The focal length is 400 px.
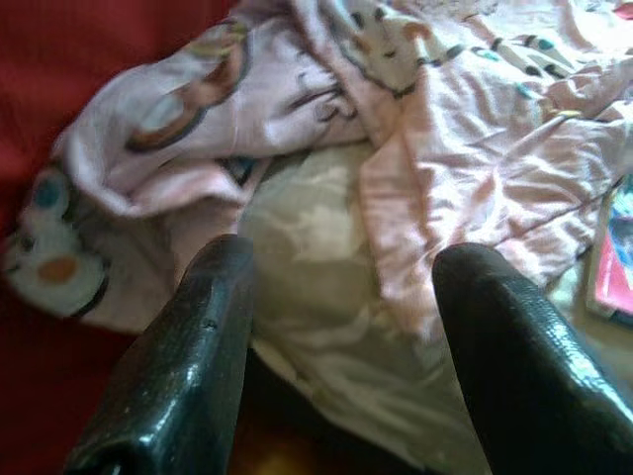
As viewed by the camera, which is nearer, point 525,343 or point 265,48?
point 525,343

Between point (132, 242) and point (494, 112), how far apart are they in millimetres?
400

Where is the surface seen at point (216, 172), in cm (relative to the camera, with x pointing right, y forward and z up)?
(-9.1, 36.9, 6.0)

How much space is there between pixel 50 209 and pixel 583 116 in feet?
1.77

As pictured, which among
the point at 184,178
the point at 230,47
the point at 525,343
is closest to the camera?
the point at 525,343

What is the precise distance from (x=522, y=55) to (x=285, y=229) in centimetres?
49.9

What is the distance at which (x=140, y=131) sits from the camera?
0.36m

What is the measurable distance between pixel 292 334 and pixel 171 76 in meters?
0.29

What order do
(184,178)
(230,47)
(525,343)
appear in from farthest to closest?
1. (230,47)
2. (184,178)
3. (525,343)

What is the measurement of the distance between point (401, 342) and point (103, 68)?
39.0 centimetres

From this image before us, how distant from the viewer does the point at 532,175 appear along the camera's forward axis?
38.7cm

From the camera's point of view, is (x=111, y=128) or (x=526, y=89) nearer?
(x=111, y=128)

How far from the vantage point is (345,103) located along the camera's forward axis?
43.4 centimetres

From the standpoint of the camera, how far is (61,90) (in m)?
0.37

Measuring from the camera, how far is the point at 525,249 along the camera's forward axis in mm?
344

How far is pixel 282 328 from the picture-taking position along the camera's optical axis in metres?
0.41

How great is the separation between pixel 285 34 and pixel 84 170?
0.26 m

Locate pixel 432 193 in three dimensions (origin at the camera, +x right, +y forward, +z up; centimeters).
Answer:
(10.9, 36.8, 4.1)

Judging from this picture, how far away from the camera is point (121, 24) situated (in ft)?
1.26

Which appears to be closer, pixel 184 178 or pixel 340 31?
pixel 184 178

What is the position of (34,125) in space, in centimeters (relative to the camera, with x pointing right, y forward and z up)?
(-25.1, 35.8, 10.2)

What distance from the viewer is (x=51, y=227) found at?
0.35 m

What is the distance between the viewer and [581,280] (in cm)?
35.0
